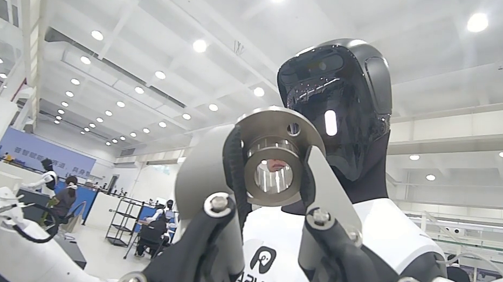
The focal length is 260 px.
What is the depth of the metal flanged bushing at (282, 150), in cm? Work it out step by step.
Real size ~ 5.2 cm
Endpoints: (276, 106), (290, 203)
Size in the image = sqrt((290 - 276)**2 + (203 - 106)**2) = 98 px
Distance = focal length * real size / size in the image = 260 * 5.2 / 98 = 13.8 cm
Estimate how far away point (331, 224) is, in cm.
8.7
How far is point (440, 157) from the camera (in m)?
6.082
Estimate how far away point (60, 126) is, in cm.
679.8
